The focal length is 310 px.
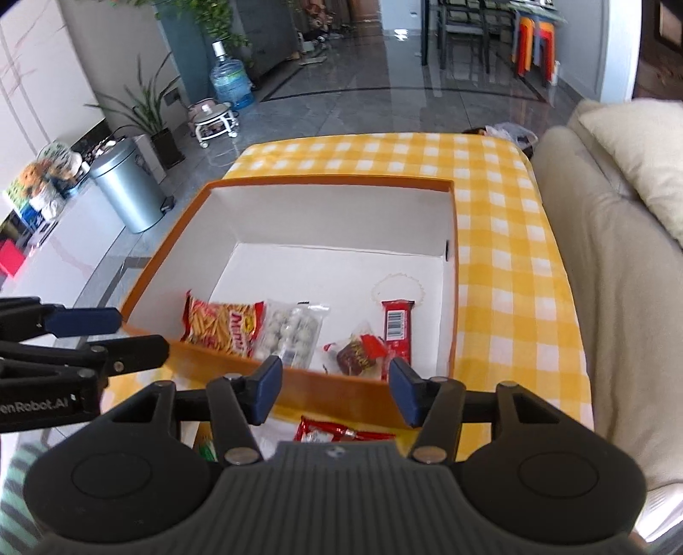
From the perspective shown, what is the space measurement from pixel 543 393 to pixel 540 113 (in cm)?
203.7

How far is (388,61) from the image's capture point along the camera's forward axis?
93.34 inches

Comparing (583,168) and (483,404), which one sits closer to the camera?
(483,404)

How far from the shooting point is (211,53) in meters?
1.911

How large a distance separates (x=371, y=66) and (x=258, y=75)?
0.984 m

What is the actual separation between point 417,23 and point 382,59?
1.628m

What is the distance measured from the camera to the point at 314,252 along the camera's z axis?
0.415m

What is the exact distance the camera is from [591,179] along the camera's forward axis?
0.473 metres

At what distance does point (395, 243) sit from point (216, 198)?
0.234 m

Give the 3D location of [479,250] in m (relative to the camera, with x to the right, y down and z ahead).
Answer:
(0.180, -0.046, 0.373)

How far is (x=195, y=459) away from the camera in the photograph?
0.170 feet

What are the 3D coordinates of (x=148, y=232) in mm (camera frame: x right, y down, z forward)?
(-856, -249, 1261)

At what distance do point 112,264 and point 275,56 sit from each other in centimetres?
251.3

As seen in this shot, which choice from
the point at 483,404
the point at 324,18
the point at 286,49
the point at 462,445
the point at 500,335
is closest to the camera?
the point at 483,404

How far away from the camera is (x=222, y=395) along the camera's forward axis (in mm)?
82

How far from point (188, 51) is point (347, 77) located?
4.201 ft

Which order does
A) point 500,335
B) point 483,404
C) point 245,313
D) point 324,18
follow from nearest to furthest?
1. point 483,404
2. point 500,335
3. point 245,313
4. point 324,18

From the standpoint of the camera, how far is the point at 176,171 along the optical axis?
62.58 inches

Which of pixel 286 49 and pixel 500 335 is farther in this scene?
pixel 286 49

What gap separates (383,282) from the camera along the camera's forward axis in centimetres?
37.0

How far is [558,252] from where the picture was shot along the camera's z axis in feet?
1.165

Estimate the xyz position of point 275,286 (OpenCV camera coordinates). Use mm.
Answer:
(-75, -1, 392)

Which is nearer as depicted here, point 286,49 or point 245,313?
point 245,313
